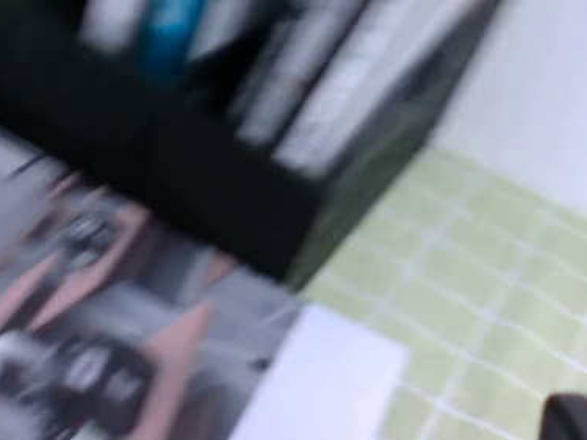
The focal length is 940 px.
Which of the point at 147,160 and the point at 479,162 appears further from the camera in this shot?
the point at 479,162

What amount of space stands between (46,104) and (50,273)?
9.0cm

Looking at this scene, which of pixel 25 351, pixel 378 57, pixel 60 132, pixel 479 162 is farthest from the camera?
pixel 479 162

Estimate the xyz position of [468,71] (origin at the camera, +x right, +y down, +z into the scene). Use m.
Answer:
(0.106, -0.091, 0.587)

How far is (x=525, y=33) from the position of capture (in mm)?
566

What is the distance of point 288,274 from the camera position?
1.249 ft

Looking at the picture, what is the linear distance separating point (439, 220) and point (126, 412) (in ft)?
0.923

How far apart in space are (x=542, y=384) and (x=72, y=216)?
238 mm

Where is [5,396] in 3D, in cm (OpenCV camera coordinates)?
(-9.1, 5.6, 29.5)

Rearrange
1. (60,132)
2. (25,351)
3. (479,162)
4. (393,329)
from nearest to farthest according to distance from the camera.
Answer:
(25,351) < (60,132) < (393,329) < (479,162)

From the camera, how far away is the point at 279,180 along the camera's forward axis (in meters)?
0.361

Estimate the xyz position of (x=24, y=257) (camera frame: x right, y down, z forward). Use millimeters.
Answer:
(-100, 14, 346)

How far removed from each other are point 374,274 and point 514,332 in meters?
0.074

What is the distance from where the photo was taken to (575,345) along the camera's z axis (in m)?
0.496

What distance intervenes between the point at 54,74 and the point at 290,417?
0.567ft

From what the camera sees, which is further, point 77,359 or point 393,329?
point 393,329

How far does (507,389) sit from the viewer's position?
0.452m

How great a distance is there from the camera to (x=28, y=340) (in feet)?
1.040

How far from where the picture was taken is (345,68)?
0.351 metres

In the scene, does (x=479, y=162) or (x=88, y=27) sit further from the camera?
(x=479, y=162)

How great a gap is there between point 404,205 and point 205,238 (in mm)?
185

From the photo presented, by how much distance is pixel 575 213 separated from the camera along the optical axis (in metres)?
0.599

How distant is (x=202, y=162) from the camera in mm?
373
